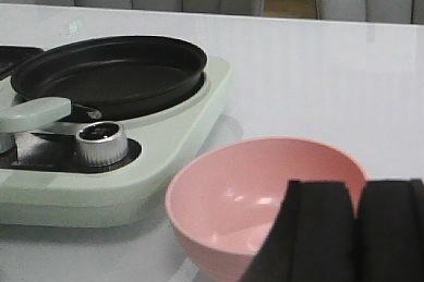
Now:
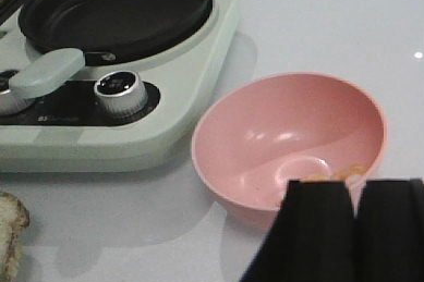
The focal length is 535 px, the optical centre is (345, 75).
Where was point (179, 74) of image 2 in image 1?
[162, 134]
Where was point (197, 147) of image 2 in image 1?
[173, 195]
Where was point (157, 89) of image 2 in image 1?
[138, 144]
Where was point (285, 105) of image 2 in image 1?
[266, 169]
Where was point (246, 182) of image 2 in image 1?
[219, 241]
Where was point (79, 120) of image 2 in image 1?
[53, 167]
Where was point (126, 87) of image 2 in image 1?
[109, 136]
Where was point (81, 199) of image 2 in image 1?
[38, 257]
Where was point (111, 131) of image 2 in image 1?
[85, 177]
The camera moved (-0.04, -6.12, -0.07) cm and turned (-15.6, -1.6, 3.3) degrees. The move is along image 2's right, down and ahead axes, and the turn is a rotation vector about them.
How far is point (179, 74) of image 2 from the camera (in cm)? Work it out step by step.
In image 1: (162, 134)
Lens distortion: small
Corrected for the turn = (162, 134) rotated by (15.6, 1.6, -3.3) degrees = (177, -2)
Parallax in y = -2 − 74 = -76 px
Pixels from centre = -2 − 75 = -77 px
Depth = (focal length × move down − pixels from centre × move ahead) ÷ parallax = (535 × (-6.12) − (-77) × (-0.07)) ÷ (-76) = (-3274.2 − 5.39) ÷ (-76) = -3279.59 ÷ (-76) = 43.2 cm
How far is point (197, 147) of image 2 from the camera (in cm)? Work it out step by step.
In image 1: (173, 195)
Lens distortion: small
Corrected for the turn = (173, 195) rotated by (15.6, 1.6, -3.3) degrees = (196, 56)
Parallax in y = 56 − 147 = -91 px
Pixels from centre = 56 − 75 = -19 px
Depth = (focal length × move down − pixels from centre × move ahead) ÷ parallax = (535 × (-6.12) − (-19) × (-0.07)) ÷ (-91) = (-3274.2 − 1.33) ÷ (-91) = -3275.53 ÷ (-91) = 36.0 cm
